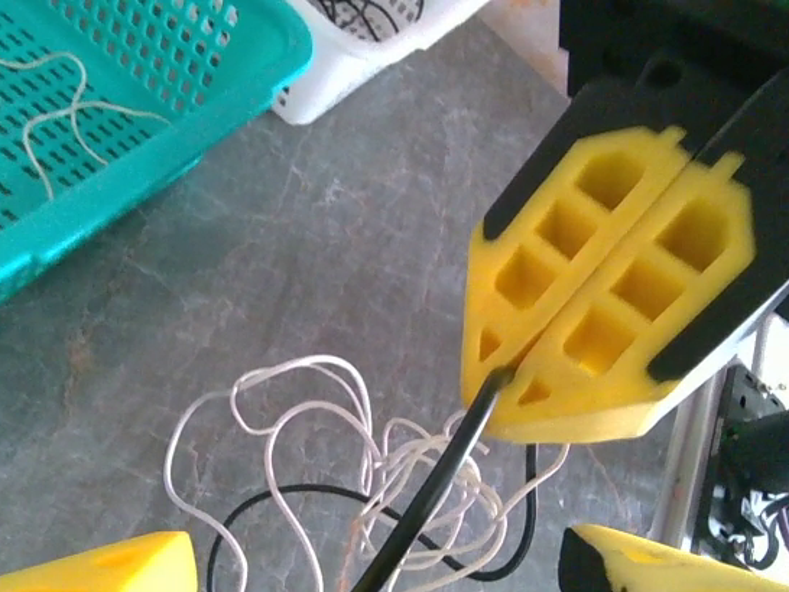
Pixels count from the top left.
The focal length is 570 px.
To line up with the white basket at (350, 58), does the gripper go right or left?
left
Toward which side edge of the image should the teal basket at (205, 64) be moved to line up with the gripper?
right
Does forward motion of 8 inches put the gripper's fingertips on the far side of the point level with the teal basket at (205, 64)? (Y/N)
N
